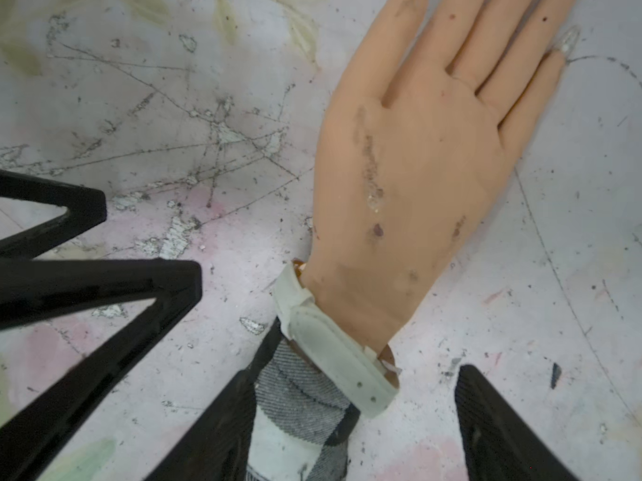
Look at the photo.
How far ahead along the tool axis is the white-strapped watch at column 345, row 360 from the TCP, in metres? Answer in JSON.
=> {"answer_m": 0.017}
